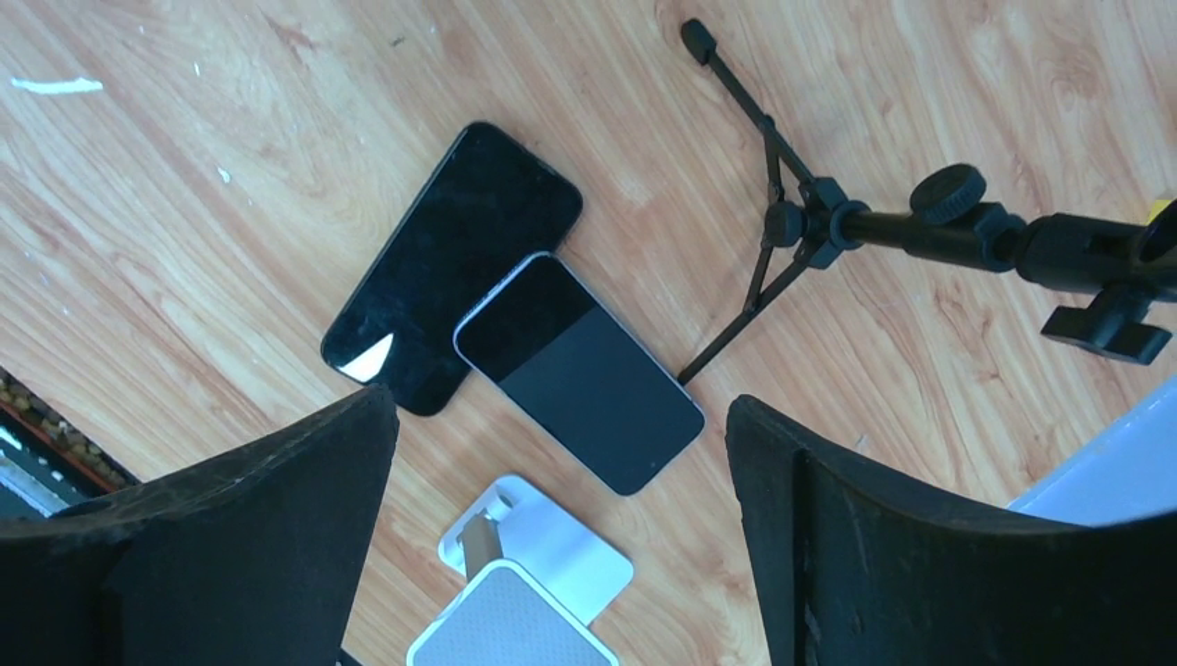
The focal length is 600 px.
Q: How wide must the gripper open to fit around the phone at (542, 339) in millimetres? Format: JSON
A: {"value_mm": 69}
